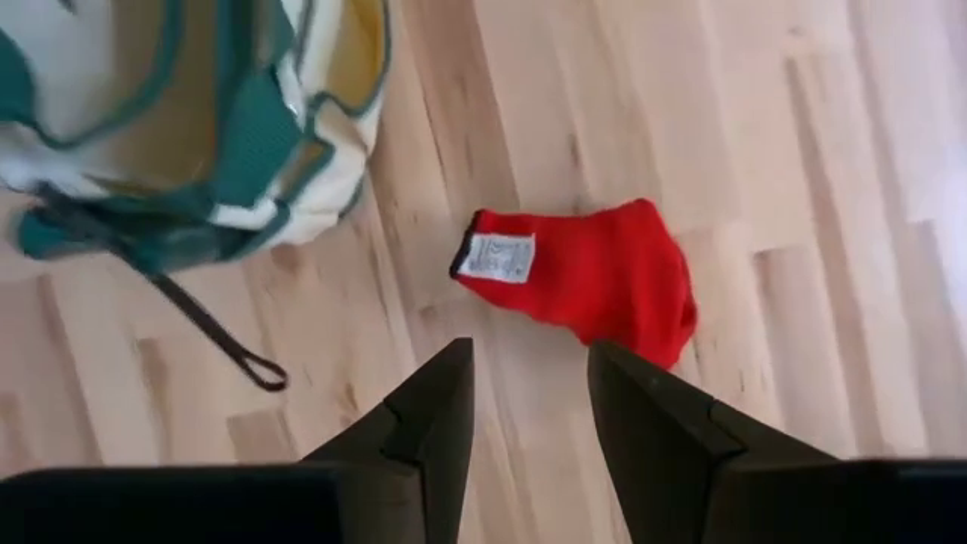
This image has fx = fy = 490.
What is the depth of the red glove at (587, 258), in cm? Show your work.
Real size ≈ 13.3 cm
Edge pixels: (476, 211), (695, 305)
Apparent size = √((695 - 476)² + (305 - 211)²) = 238 px
Depth = focal length × real size / apparent size = 490 × 13.3 / 238 = 27.4 cm
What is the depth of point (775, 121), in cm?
30.3
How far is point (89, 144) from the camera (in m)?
0.16
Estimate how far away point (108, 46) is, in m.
0.17
